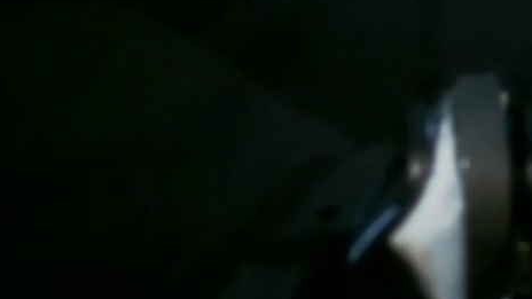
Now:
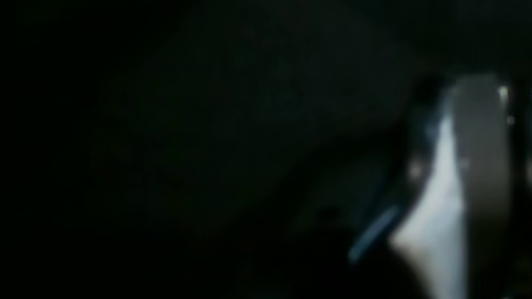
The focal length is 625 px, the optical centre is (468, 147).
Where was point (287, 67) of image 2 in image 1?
[287, 176]
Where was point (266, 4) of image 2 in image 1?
[269, 120]
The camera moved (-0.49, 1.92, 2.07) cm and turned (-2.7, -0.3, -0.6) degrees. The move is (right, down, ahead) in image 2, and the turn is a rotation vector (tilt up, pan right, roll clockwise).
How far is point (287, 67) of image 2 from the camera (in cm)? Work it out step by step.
In image 1: (287, 176)
Lens distortion: small
Corrected for the turn = (287, 176) rotated by (2.7, 0.3, 0.6) degrees = (291, 145)
Parallax in y = 145 − 67 = 78 px
Pixels from centre = 145 − 147 = -2 px
Depth = (focal length × move down − pixels from centre × move ahead) / parallax = (625 × 1.92 − (-2) × 2.07) / 78 = (1200 − (-4.14)) / 78 = 1204.14 / 78 = 15.4 cm
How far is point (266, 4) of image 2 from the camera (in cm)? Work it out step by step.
In image 1: (269, 120)
Lens distortion: small
Corrected for the turn = (269, 120) rotated by (2.7, 0.3, 0.6) degrees = (272, 88)
Parallax in y = 88 − 4 = 84 px
Pixels from centre = 88 − 147 = -59 px
Depth = (focal length × move down − pixels from centre × move ahead) / parallax = (625 × 1.92 − (-59) × 2.07) / 84 = (1200 − (-122.13)) / 84 = 1322.13 / 84 = 15.7 cm
